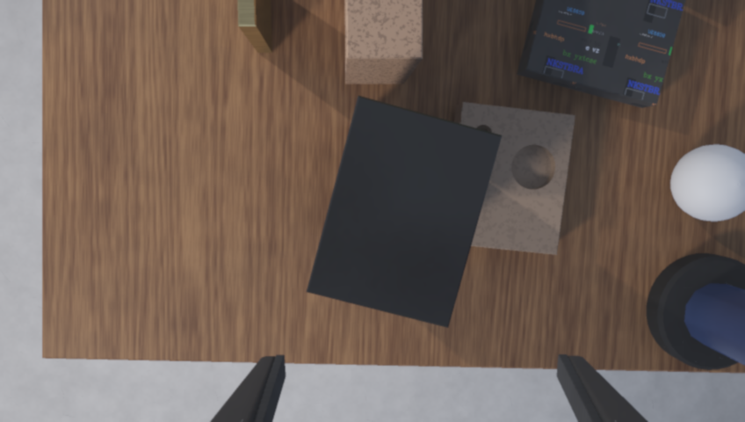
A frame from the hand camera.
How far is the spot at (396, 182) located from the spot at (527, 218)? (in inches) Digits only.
8.1

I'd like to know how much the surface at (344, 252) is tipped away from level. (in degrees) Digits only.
0

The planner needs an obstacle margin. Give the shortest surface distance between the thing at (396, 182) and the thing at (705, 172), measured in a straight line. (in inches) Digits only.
7.0

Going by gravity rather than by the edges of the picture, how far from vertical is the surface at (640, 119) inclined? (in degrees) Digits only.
90

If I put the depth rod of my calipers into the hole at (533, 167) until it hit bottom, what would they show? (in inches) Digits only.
0.3

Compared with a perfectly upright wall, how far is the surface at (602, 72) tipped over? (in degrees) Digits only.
90

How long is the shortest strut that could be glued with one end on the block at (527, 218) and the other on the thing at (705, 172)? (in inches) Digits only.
3.2

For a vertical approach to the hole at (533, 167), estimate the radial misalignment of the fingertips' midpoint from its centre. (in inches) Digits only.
5.2

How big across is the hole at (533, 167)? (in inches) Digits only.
1.3

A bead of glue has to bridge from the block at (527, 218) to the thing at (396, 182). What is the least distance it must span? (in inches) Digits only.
0.5

